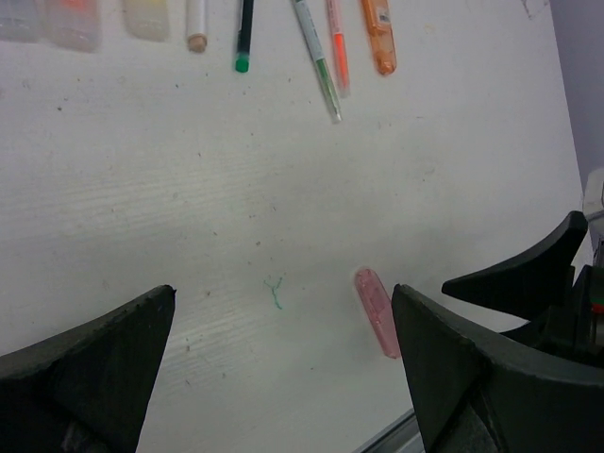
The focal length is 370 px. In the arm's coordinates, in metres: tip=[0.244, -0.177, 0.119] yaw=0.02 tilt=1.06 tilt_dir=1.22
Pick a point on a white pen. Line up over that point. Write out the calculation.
White pen: at (195, 46)
Spot straight below the gripper: (201, 281)
Offset right in the picture ≈ -0.011 m
Offset up in the picture ≈ 0.158 m
Picture right, in the arm's axes = (cos(yaw), sin(yaw)) = (cos(0.02), sin(0.02)) = (1.000, 0.020)
Picture up, in the arm's axes = (-sin(yaw), cos(yaw)) = (-0.020, 1.000)
Move = offset right × picture right + offset up × picture up = -0.011 × (1.000, 0.020) + 0.158 × (-0.020, 1.000) = (-0.014, 0.158) m
Goal = tip + move = (0.244, -0.177) + (-0.014, 0.158) = (0.230, -0.019) m
Distance to move = √((-0.014)² + 0.158²) = 0.159 m
Lined up already (within 0.02 m)? 0.159 ≥ 0.02, so no
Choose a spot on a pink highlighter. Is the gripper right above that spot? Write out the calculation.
Pink highlighter: at (374, 296)
Spot straight below the gripper: (201, 281)
Offset right in the picture ≈ 0.151 m
Offset up in the picture ≈ -0.015 m
Picture right, in the arm's axes = (cos(yaw), sin(yaw)) = (cos(0.02), sin(0.02)) = (1.000, 0.020)
Picture up, in the arm's axes = (-sin(yaw), cos(yaw)) = (-0.020, 1.000)
Move = offset right × picture right + offset up × picture up = 0.151 × (1.000, 0.020) + (-0.015) × (-0.020, 1.000) = (0.151, -0.012) m
Goal = tip + move = (0.244, -0.177) + (0.151, -0.012) = (0.395, -0.189) m
Distance to move = √(0.151² + (-0.012)²) = 0.151 m
Lined up (within 0.02 m)? 0.151 ≥ 0.02, so no
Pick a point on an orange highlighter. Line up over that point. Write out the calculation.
Orange highlighter: at (376, 18)
Spot straight below the gripper: (201, 281)
Offset right in the picture ≈ 0.154 m
Offset up in the picture ≈ 0.242 m
Picture right, in the arm's axes = (cos(yaw), sin(yaw)) = (cos(0.02), sin(0.02)) = (1.000, 0.020)
Picture up, in the arm's axes = (-sin(yaw), cos(yaw)) = (-0.020, 1.000)
Move = offset right × picture right + offset up × picture up = 0.154 × (1.000, 0.020) + 0.242 × (-0.020, 1.000) = (0.149, 0.245) m
Goal = tip + move = (0.244, -0.177) + (0.149, 0.245) = (0.393, 0.068) m
Distance to move = √(0.149² + 0.245²) = 0.287 m
Lined up already (within 0.02 m)? 0.287 ≥ 0.02, so no
